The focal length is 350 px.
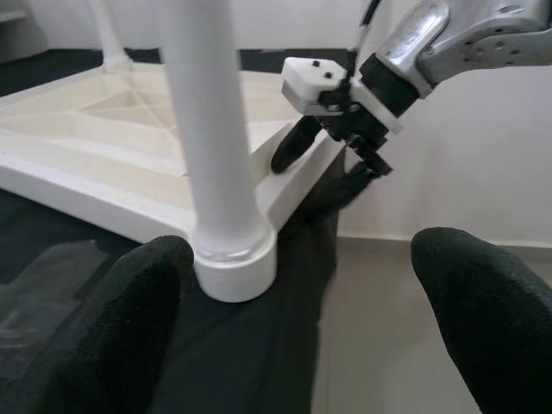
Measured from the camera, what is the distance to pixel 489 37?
0.808ft

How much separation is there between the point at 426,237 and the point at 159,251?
0.233ft

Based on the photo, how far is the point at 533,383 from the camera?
0.203 ft

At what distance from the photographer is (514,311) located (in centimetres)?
6.5

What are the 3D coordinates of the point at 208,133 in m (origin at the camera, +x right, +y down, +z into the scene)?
(-0.040, -0.040, 0.194)

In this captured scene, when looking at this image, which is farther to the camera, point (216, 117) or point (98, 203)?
point (98, 203)

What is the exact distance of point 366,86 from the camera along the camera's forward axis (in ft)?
0.957

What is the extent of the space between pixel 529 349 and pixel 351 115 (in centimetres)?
25.1

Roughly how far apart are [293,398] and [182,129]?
17.1 centimetres

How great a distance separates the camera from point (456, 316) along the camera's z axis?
79 millimetres

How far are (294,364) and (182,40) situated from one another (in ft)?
0.646

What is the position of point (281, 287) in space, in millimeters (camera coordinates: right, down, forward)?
(1, 64, 269)

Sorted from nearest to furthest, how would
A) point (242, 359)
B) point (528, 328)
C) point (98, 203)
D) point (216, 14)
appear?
point (528, 328) → point (216, 14) → point (242, 359) → point (98, 203)

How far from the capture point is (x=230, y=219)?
0.751 ft

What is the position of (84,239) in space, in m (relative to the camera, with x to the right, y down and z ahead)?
(-0.179, 0.032, 0.317)

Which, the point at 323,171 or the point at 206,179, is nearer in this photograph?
the point at 206,179

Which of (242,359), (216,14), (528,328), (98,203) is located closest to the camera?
(528,328)

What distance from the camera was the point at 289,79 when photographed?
27.3 centimetres

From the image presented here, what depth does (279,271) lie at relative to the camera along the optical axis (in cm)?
28.3

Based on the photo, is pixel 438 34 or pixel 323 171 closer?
pixel 438 34

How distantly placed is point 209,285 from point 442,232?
0.628 feet

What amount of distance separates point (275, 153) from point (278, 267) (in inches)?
4.54

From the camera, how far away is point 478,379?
0.073 meters
